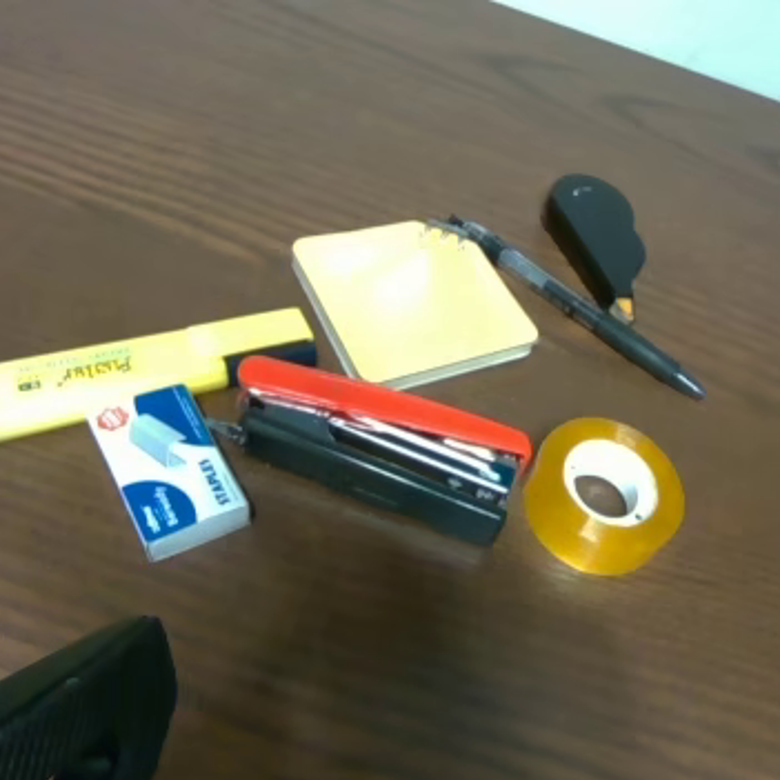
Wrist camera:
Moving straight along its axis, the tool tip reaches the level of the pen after 23 cm.
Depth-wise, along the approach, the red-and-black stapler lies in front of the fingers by 14 cm.
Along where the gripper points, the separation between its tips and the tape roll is 16 cm.
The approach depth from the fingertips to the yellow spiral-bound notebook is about 21 cm.
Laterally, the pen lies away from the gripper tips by 6 cm to the right.
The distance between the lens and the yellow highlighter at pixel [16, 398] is 22 cm.
